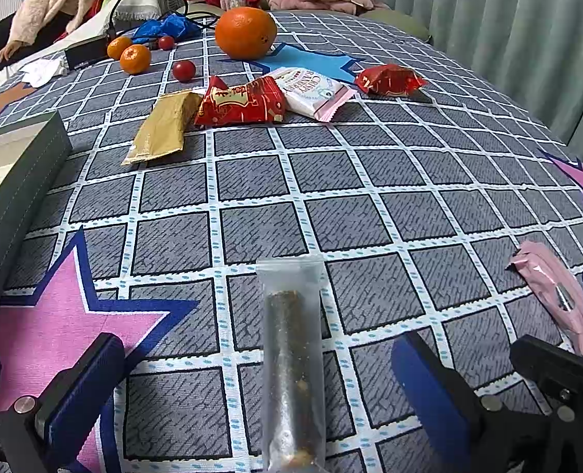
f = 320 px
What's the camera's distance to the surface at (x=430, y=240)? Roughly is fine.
Approx. 15 cm
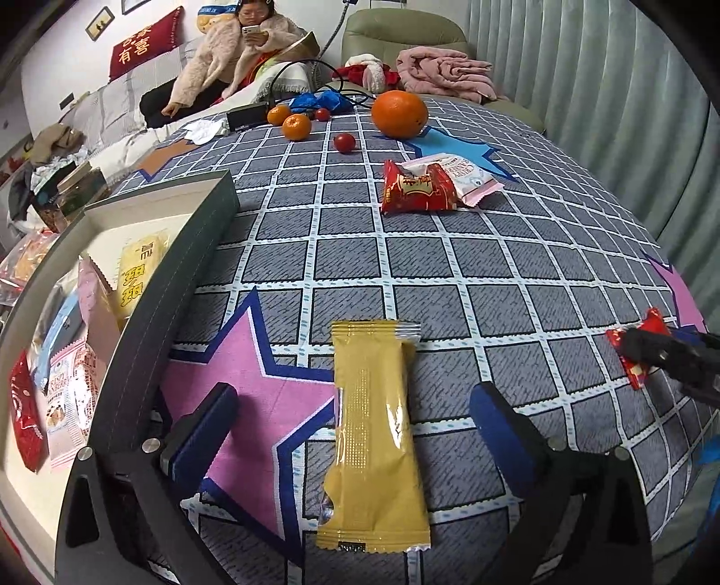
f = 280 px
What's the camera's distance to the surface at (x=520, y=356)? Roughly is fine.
Approx. 12 cm
